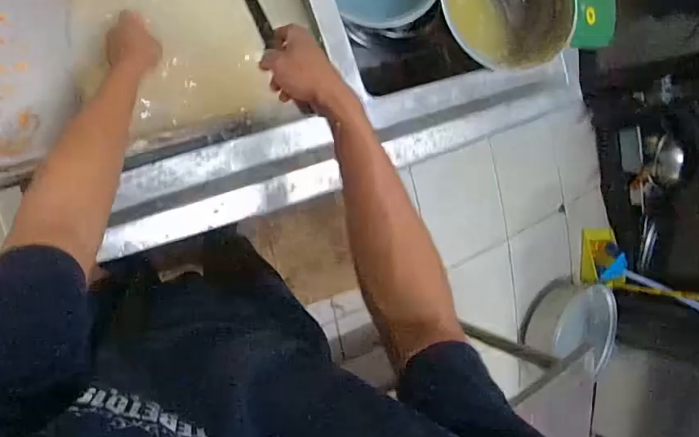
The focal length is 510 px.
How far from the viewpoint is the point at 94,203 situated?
14.58 inches

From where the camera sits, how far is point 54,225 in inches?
12.95

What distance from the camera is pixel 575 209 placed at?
6.757ft

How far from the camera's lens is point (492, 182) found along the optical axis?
1836 millimetres

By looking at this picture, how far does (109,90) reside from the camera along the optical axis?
419mm

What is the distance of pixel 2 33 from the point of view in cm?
47.8

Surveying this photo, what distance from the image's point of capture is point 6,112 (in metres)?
0.47

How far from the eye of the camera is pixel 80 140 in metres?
0.38

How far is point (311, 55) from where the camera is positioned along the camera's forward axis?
484 millimetres
